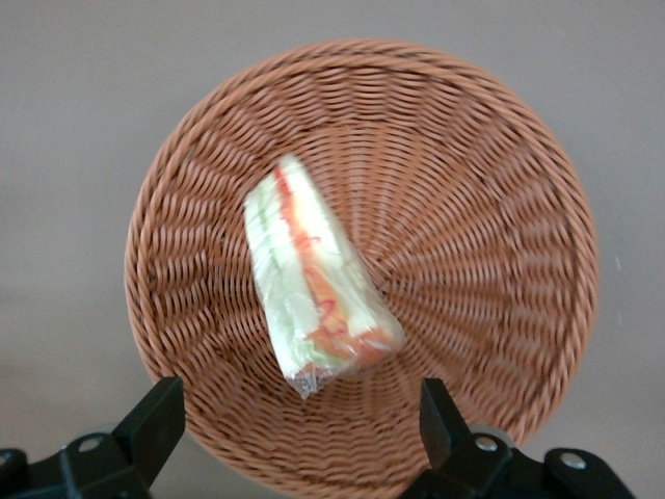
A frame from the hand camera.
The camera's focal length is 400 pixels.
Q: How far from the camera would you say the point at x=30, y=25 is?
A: 11.5 inches
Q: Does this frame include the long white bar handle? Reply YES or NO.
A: NO
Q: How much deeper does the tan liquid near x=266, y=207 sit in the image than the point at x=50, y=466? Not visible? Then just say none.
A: none
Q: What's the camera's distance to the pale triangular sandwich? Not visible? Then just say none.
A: 7.5 inches
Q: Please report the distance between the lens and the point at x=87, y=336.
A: 12.5 inches
